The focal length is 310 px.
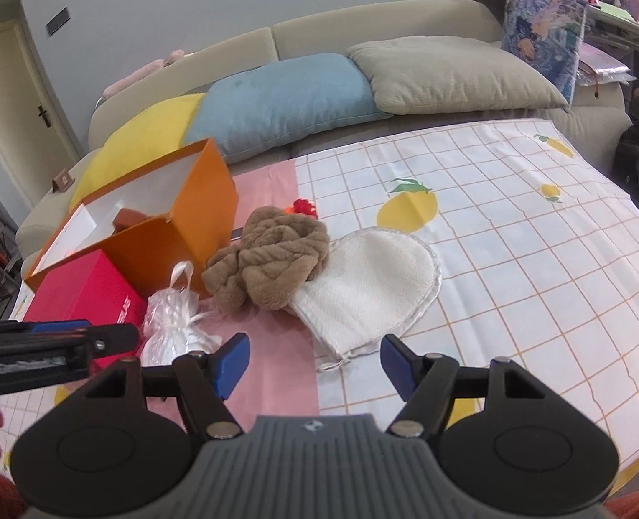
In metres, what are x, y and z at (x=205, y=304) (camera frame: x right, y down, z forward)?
(-0.128, 0.050, 0.335)

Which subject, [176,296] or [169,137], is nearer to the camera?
[176,296]

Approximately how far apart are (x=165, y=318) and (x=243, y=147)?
409 mm

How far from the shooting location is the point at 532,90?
1.524ft

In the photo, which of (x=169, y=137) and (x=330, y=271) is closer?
(x=330, y=271)

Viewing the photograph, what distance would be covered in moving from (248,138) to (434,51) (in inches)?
17.76

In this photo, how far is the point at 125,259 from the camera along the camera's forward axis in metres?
0.285

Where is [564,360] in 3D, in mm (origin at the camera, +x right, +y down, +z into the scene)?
(201, 81, 188)

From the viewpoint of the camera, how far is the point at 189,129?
604mm

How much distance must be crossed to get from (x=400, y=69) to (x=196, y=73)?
36.44 inches

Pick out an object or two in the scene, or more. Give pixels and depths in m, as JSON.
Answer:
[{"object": "tabletop", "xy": [509, 218], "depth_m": 0.315}, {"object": "beige sofa", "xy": [363, 30], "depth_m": 0.961}, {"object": "white fleece mitt", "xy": [371, 285], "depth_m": 0.294}]

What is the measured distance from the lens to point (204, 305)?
1.096 feet

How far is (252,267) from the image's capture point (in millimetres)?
283

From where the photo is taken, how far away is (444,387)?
0.232ft

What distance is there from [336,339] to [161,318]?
0.168 m

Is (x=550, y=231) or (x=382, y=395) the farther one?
(x=550, y=231)

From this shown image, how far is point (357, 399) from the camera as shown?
22.3cm

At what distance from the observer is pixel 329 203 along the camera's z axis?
418mm
